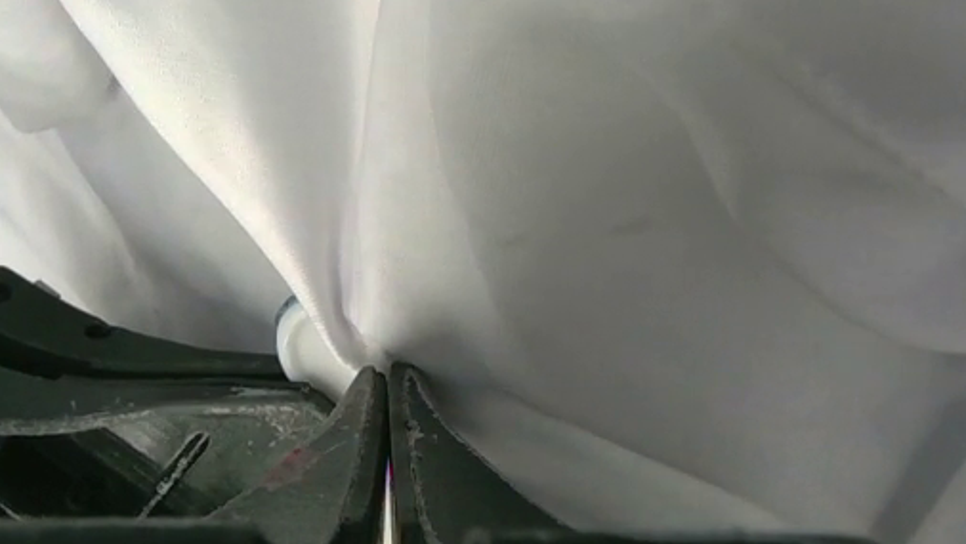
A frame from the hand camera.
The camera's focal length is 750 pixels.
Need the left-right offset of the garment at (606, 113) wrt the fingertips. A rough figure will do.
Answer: Right: 3 centimeters.
